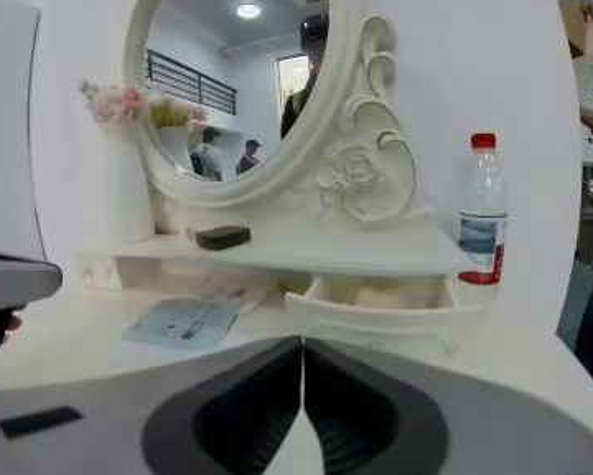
Please identify which of the point at x=162, y=147 and the drawer at pixel x=371, y=297 is nearest the camera.
the drawer at pixel x=371, y=297
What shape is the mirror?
Oval or rounded
Given 100 millimetres, is the point at x=94, y=365 nearer the camera than that? Yes or no?
no
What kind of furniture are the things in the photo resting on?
A white dressing table
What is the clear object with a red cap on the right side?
It is a plastic bottle with a label around it.
